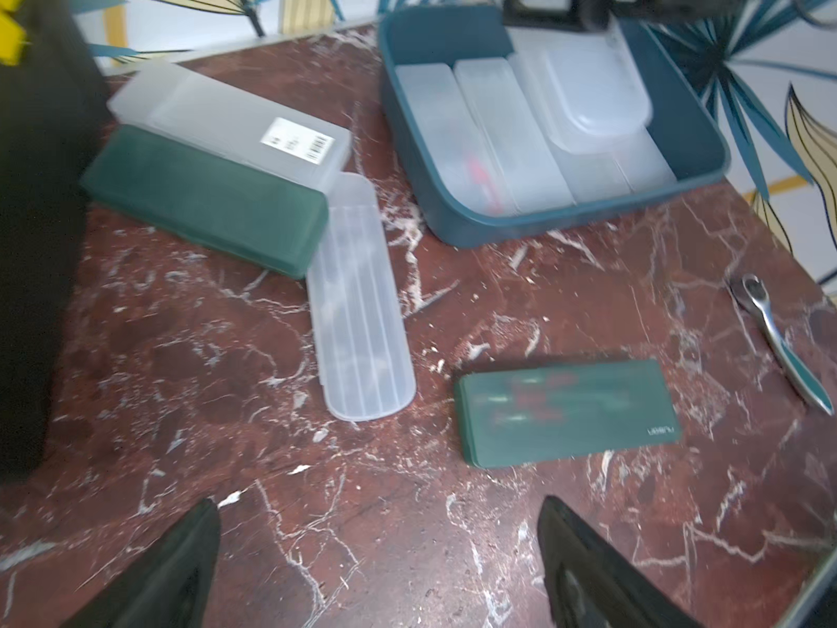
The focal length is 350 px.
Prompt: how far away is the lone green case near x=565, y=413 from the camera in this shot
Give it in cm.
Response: 30.1cm

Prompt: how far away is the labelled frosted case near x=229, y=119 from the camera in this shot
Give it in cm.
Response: 32.6cm

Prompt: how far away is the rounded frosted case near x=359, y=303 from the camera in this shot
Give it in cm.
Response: 31.4cm

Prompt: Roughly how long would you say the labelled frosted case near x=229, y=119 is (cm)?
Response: 21.9cm

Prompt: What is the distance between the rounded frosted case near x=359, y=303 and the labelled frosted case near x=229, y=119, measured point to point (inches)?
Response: 7.9in

